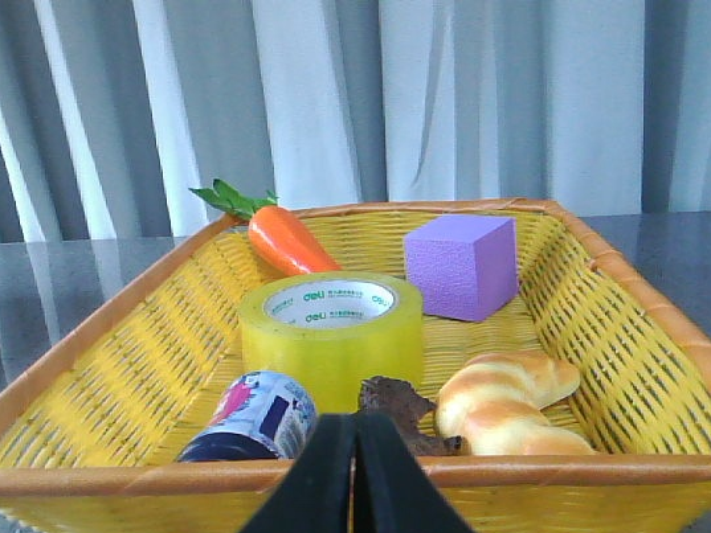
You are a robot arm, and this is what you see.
Question: Can I get the width of the purple cube? Round it. Answer in a sentence.
Answer: In reality, the purple cube is 0.09 m wide.

Question: How far is the can from where the picture was taken? Round it. Answer in a sentence.
Answer: Looking through the camera, the can is about 0.28 m away.

Question: Which one is less deep in the scene, the bread roll or the toy carrot? Answer in a sentence.
Answer: Of the bread roll and the toy carrot, the one in front from the camera's view is the bread roll.

Question: Checking: how far is the yellow basket from my camera right now? Round it. Answer in a sentence.
Answer: From where the picture was taken, the yellow basket is about 0.19 m away.

